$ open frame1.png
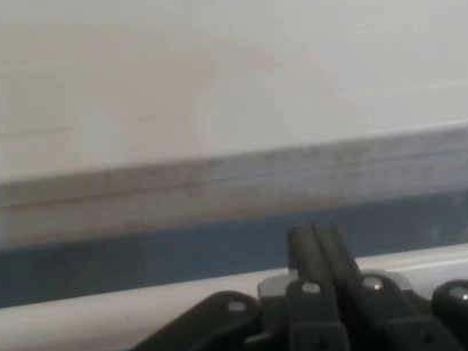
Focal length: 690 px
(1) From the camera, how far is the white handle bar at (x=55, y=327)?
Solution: 9.1 inches
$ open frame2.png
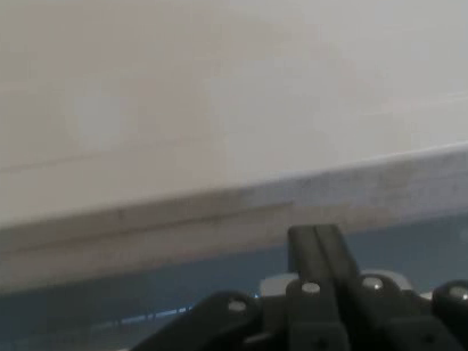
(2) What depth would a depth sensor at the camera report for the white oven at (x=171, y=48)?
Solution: 9.6 inches
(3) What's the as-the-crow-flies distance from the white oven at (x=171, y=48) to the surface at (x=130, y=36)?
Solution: 0.6 inches
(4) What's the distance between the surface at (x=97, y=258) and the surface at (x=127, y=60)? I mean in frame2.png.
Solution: 2.7 inches
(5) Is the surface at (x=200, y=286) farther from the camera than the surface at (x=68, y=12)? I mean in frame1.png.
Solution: no
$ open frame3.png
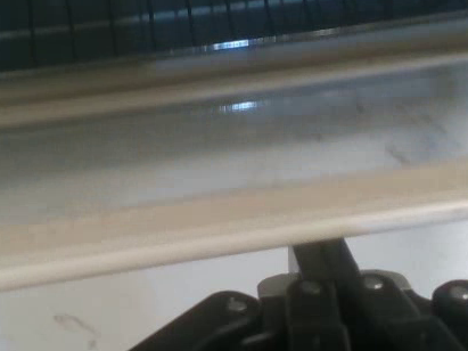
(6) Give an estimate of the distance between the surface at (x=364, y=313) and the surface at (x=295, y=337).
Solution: 0.8 inches
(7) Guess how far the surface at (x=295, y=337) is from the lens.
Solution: 4.5 inches
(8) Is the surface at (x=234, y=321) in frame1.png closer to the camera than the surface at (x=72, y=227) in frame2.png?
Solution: yes
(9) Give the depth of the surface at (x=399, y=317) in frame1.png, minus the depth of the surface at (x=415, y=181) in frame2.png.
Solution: -4.4 inches
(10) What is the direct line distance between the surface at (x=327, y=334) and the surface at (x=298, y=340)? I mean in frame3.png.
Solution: 0.2 inches
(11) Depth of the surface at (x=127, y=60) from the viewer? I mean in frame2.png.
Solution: 9.4 inches
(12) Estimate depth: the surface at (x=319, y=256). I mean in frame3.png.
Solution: 6.3 inches
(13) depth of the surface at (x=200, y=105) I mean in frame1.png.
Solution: 10.3 inches
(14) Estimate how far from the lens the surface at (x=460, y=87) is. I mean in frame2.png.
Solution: 9.4 inches
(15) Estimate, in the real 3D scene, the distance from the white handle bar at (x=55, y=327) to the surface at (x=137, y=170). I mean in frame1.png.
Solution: 2.4 inches
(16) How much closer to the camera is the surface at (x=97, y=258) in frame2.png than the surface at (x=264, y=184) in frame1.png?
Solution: 1.4 inches
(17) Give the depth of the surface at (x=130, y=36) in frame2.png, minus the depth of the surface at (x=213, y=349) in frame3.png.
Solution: 4.8 inches
